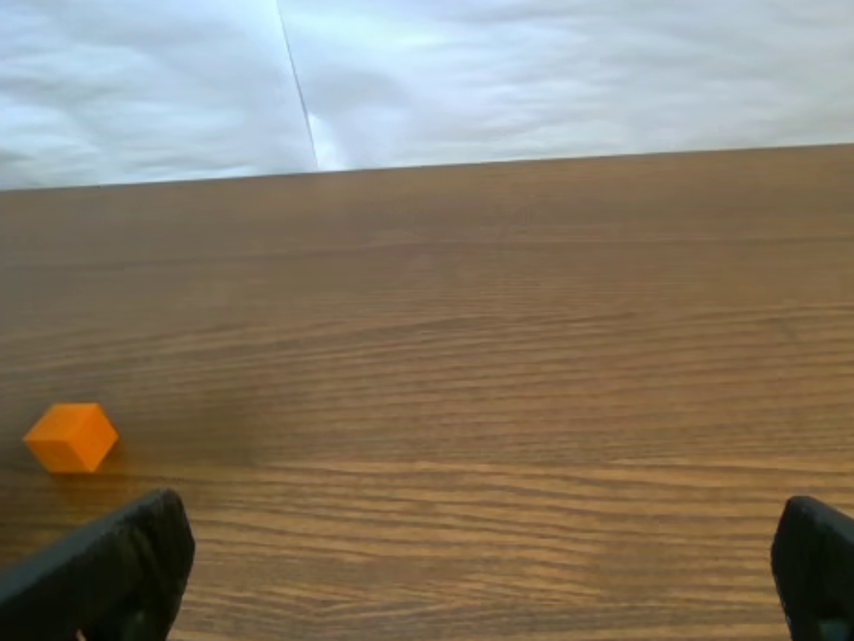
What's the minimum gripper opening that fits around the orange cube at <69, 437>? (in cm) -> 4.1 cm
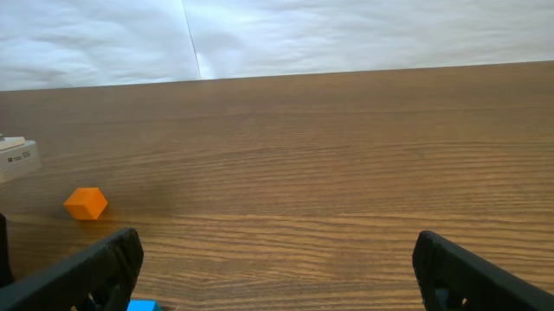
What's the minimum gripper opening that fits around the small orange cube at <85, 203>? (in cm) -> 4.1 cm
